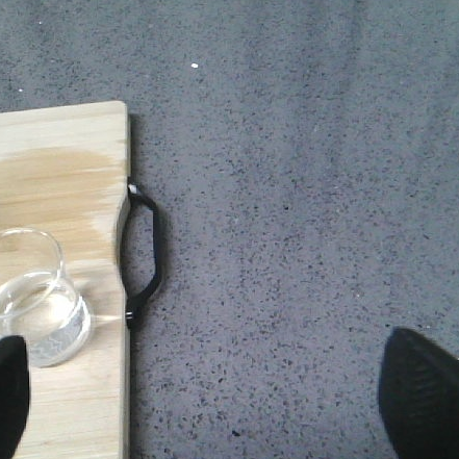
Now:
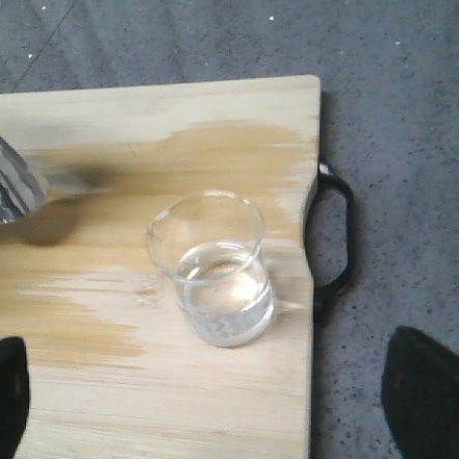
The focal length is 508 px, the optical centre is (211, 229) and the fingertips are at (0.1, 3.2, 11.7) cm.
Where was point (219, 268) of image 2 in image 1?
[36, 294]
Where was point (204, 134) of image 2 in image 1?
[19, 164]
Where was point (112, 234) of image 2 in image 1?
out of view
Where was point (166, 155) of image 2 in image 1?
out of view
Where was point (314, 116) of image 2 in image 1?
[122, 140]
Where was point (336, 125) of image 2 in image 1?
[145, 145]
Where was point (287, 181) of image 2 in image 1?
[100, 204]
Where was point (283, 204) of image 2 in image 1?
[97, 226]
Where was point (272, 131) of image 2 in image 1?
[84, 157]
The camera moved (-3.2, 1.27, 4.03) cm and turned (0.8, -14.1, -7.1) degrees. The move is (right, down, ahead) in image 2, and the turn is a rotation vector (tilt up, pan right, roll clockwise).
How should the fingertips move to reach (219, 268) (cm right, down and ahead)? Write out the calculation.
Match in image 1: (36, 294)
Lens distortion: small
Corrected for the turn = (36, 294) rotated by (-0.8, 14.1, 7.1) degrees = (160, 284)
Parallax in x = 160 − 219 = -59 px
Pixels from centre = 160 − 211 = -51 px
Depth = (focal length × move right − pixels from centre × move ahead) ÷ parallax = (508 × (-3.2) − (-51) × 4.03) ÷ (-59) = (-1625.6 − (-205.53)) ÷ (-59) = -1420.07 ÷ (-59) = 24.1 cm
Right of the camera = (x − centre x) × depth ÷ focal length = (219 − 211) × 24.1 ÷ 508 = 0.4 cm
Down from the camera = (y − centre y) × depth ÷ focal length = (268 − 229) × 24.1 ÷ 508 = 1.9 cm
From the fingertips = (right, down, depth) − fingertips = (0.4, 1.9, 24.1) − (0.1, 3.2, 11.7) = (0.3, -1.3, 12.4) cm
Would closing now pinch that exact spot? no
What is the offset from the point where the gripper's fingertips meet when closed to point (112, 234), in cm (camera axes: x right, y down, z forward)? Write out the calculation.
Match in image 1: out of view, so can't triangulate
Depth by eye ≈ 29.9 cm
Right of the camera = (x − centre x) × depth ÷ focal length = (112 − 211) × 29.9 ÷ 508 = -5.8 cm
Down from the camera = (y − centre y) × depth ÷ focal length = (234 − 229) × 29.9 ÷ 508 = 0.3 cm
From the fingertips = (right, down, depth) − fingertips = (-5.8, 0.3, 29.9) − (0.1, 3.2, 11.7) = (-5.9, -2.9, 18.2) cm
Would closing now pinch that exact spot? no
